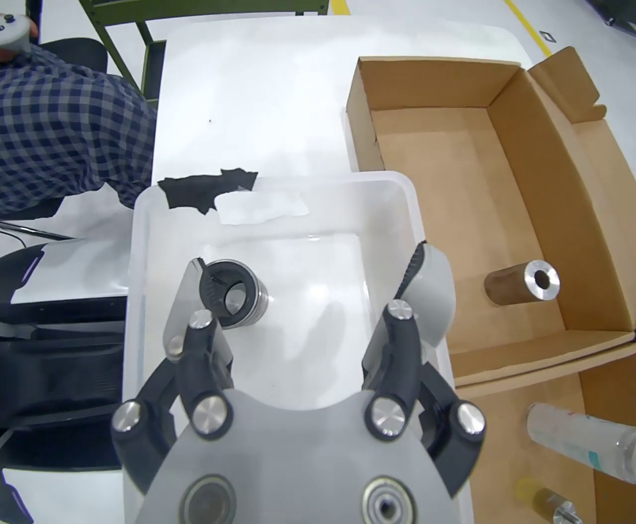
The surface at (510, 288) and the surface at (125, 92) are 21 in apart.
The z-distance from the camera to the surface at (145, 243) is 6 in.
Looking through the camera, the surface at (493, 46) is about 14 in away.
